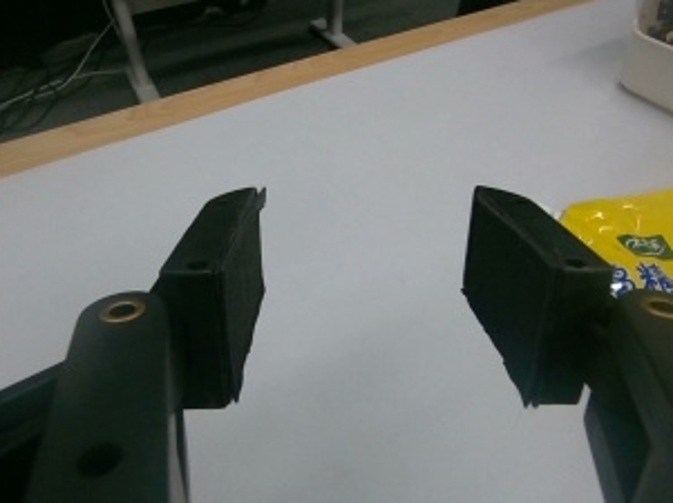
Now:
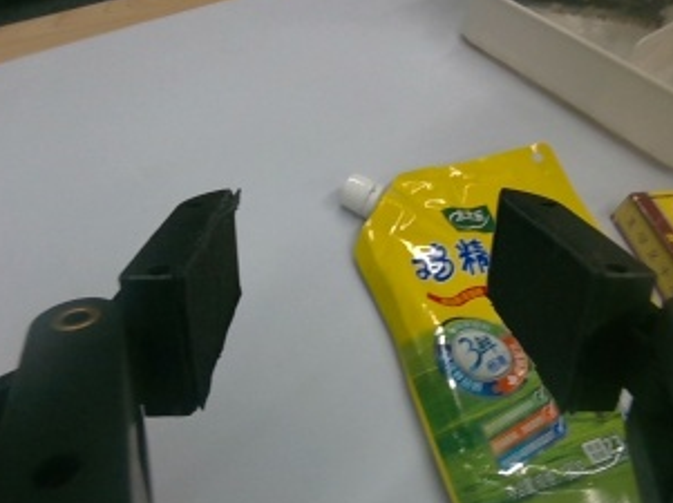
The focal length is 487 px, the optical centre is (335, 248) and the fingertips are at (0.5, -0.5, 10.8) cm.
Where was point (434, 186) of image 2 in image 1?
[607, 216]
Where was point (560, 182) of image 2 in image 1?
out of view
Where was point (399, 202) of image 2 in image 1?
[575, 227]
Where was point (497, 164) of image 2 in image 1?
[669, 198]
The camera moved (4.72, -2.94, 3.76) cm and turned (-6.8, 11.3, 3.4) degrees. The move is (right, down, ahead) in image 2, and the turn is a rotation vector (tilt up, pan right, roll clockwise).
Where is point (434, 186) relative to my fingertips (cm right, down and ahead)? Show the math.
Same point in image 1: (607, 216)
Lens distortion: small
Corrected for the turn = (607, 216) rotated by (6.8, -11.3, -3.4) degrees = (492, 150)
Disparity in x = 492 − 434 = 58 px
Pixels from centre = 492 − 335 = 157 px
Depth = (focal length × move right − pixels from centre × move ahead) ÷ disparity = (487 × 4.72 − 157 × 3.76) ÷ 58 = (2298.64 − 590.32) ÷ 58 = 1708.32 ÷ 58 = 29.5 cm
Right of the camera = (x − centre x) × depth ÷ focal length = (434 − 335) × 29.5 ÷ 487 = 6.0 cm
Down from the camera = (y − centre y) × depth ÷ focal length = (186 − 248) × 29.5 ÷ 487 = -3.8 cm
Offset = (right, down, depth) − fingertips = (6.0, -3.8, 29.5) − (0.5, -0.5, 10.8) = (5.5, -3.3, 18.7) cm
Between the fingers? no
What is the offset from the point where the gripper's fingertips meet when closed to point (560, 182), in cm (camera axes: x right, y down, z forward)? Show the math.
Same point in image 1: out of view, so can't triangulate
Depth by eye ≈ 29.8 cm
Right of the camera = (x − centre x) × depth ÷ focal length = (560 − 335) × 29.8 ÷ 487 = 13.8 cm
Down from the camera = (y − centre y) × depth ÷ focal length = (182 − 248) × 29.8 ÷ 487 = -4.0 cm
Offset = (right, down, depth) − fingertips = (13.8, -4.0, 29.8) − (0.5, -0.5, 10.8) = (13.3, -3.5, 19.0) cm
Between the fingers? no
